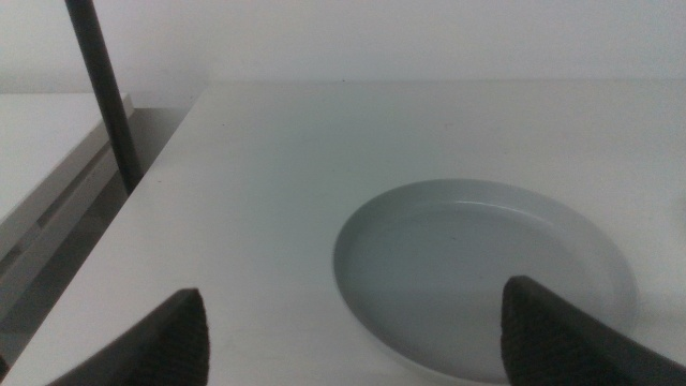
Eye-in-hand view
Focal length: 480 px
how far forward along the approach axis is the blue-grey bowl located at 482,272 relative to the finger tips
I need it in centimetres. About 18 cm.
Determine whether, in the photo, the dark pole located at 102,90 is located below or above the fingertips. Above.
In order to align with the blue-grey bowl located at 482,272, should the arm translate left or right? Right.
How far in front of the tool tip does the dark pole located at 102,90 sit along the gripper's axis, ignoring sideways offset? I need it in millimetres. About 307 mm.
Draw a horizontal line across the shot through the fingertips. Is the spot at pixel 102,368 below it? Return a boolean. True.
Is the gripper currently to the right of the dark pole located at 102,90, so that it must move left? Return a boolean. True
